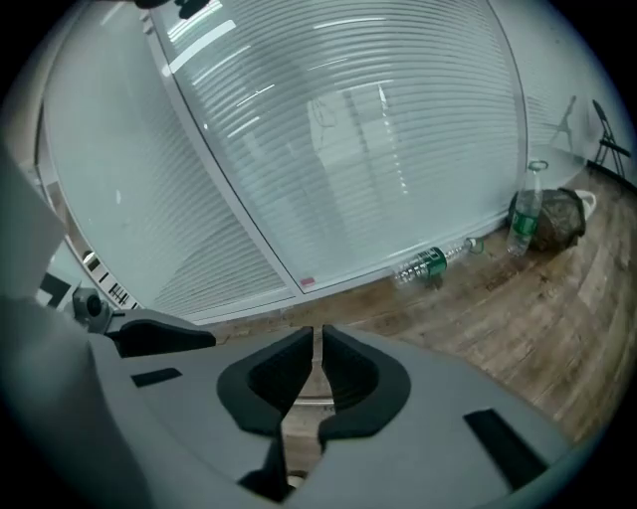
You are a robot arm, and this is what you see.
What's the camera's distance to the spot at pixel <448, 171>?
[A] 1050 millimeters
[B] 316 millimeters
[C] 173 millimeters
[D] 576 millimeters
B
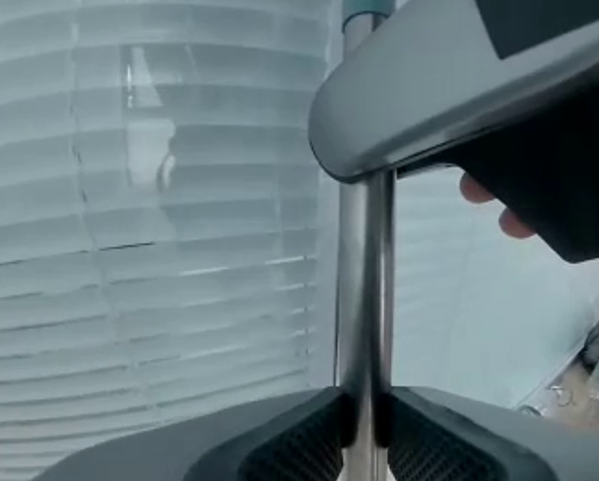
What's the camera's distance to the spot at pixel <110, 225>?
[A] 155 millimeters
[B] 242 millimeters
A
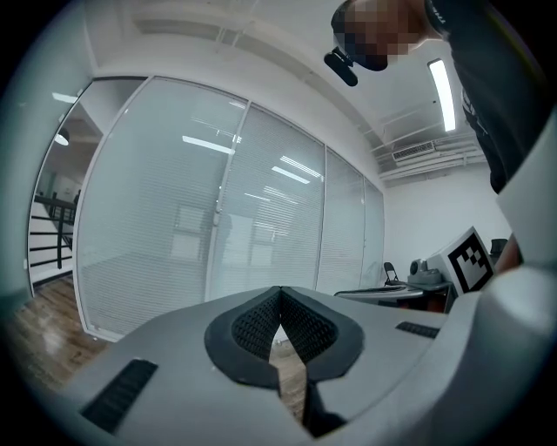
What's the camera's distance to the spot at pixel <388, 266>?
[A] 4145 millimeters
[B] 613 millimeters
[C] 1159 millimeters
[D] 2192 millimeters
D
